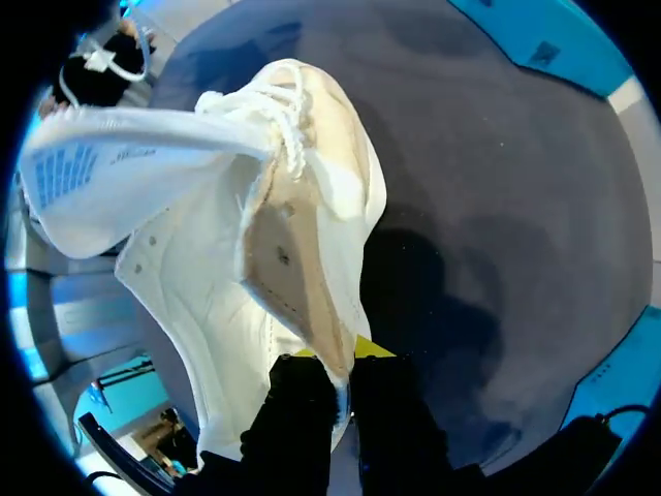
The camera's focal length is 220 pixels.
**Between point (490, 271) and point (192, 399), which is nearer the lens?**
Point (490, 271).

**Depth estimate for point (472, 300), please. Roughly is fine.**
15 centimeters.

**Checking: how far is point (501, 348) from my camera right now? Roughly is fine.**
14 centimeters.

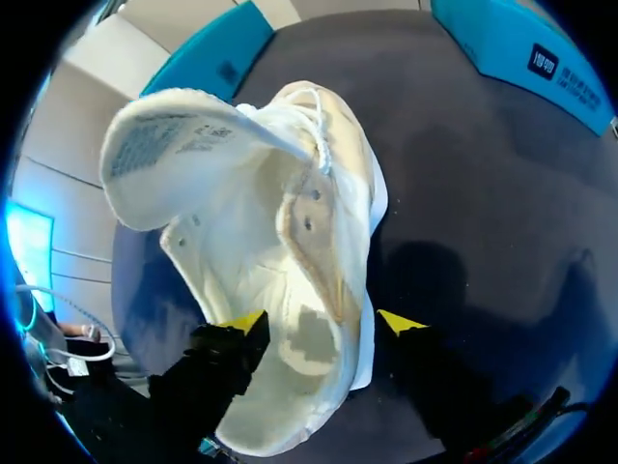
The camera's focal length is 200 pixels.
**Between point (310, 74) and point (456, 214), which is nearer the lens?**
Point (456, 214).

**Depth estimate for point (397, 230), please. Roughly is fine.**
16 centimeters.

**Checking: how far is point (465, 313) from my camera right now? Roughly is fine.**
13 centimeters.

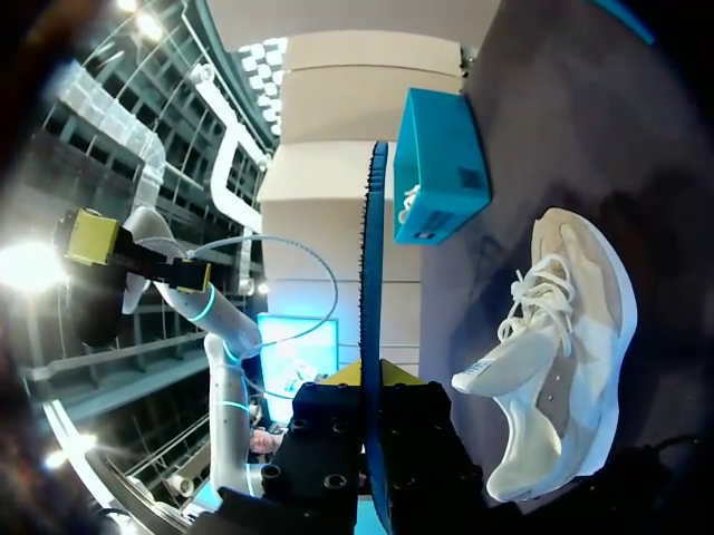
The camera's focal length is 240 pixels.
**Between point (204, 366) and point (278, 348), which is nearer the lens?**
Point (278, 348).

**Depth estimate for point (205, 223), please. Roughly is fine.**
473 centimeters.

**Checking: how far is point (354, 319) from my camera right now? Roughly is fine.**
201 centimeters.

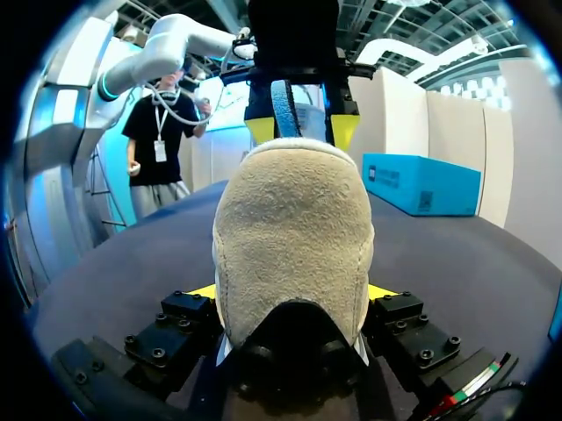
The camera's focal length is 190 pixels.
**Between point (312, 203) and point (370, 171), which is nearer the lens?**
Point (312, 203).

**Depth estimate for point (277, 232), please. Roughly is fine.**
7 centimeters.

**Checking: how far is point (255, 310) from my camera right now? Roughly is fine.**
7 centimeters.

